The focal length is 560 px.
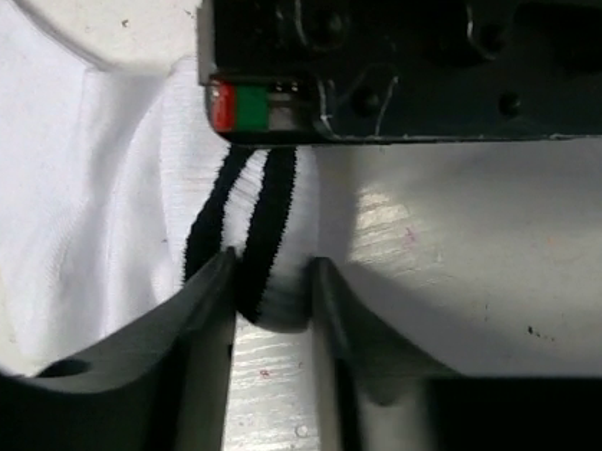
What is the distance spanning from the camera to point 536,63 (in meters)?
0.07

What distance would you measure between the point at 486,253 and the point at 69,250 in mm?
124

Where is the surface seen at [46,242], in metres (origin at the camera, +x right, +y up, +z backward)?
(-0.084, -0.005, -0.184)

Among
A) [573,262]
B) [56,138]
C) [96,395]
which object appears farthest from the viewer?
[56,138]

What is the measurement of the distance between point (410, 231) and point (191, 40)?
0.09m

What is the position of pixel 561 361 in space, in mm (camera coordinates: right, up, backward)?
(64, -33, -139)

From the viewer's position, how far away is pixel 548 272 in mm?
141

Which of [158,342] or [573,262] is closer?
[158,342]

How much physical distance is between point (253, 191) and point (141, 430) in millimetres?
90

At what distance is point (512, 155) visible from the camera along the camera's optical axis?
14.5 centimetres

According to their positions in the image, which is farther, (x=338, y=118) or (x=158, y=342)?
(x=158, y=342)

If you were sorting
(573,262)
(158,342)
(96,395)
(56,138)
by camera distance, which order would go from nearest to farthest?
(96,395) → (158,342) → (573,262) → (56,138)

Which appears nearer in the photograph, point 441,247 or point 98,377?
point 98,377

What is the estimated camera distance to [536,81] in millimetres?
69

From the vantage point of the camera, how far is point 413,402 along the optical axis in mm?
40

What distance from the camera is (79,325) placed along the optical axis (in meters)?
0.18

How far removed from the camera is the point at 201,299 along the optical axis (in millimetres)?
107

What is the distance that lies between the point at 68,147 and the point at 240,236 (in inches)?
3.36

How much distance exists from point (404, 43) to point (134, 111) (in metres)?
0.14

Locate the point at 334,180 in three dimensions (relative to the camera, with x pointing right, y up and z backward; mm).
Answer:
(10, 13, -161)

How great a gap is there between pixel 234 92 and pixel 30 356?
150mm

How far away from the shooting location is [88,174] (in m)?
0.18

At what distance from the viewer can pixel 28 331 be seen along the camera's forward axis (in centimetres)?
17.9
